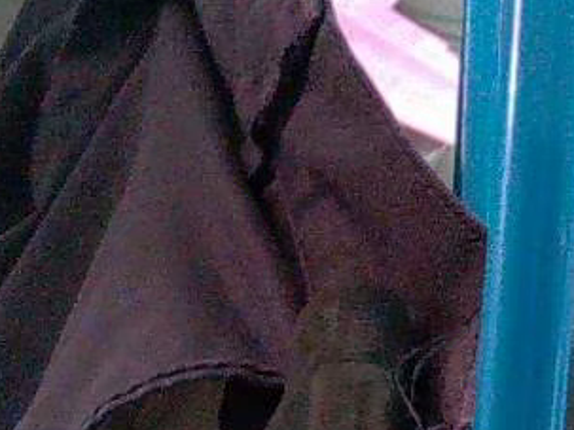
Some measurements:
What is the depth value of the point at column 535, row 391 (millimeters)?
53 mm
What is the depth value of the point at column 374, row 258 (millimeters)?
99 mm
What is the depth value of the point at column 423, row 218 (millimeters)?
93 mm
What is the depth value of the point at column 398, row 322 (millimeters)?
80 mm
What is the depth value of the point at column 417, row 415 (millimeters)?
68 mm
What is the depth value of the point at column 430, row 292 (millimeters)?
88 mm
